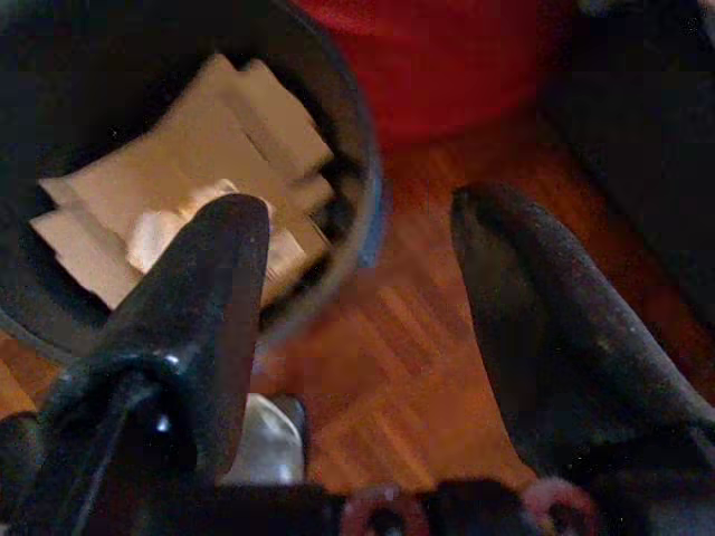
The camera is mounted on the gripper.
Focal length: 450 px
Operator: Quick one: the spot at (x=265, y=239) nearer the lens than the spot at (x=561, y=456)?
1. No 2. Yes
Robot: 1.
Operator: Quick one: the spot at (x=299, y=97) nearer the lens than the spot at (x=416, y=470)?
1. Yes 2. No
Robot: 1.
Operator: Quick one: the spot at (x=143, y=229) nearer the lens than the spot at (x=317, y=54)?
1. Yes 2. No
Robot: 2.
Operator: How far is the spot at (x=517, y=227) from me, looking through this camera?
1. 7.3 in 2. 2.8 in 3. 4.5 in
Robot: 2.
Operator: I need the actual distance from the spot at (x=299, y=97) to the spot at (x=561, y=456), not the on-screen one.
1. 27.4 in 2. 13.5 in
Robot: 2.
